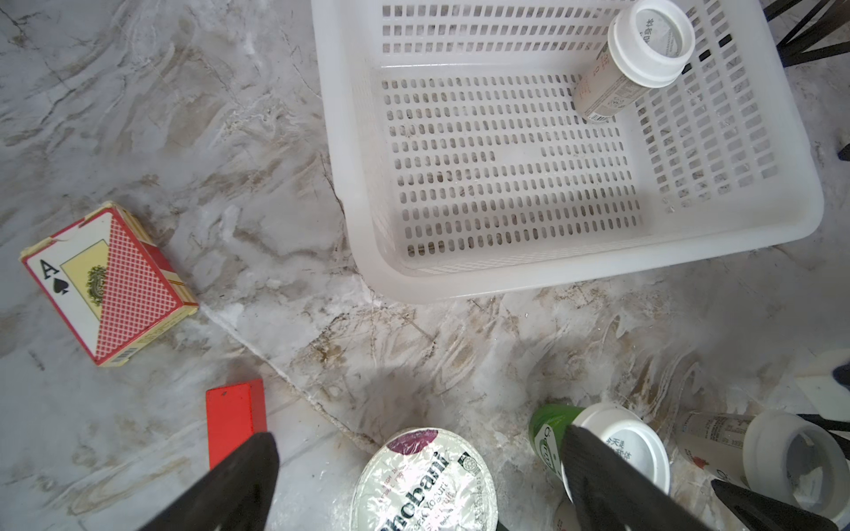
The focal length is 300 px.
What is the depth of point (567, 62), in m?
0.315
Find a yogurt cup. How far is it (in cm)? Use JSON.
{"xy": [426, 487], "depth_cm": 18.8}
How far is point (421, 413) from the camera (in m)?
0.247
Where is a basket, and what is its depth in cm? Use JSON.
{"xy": [494, 196], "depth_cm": 28.2}
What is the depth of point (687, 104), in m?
0.268
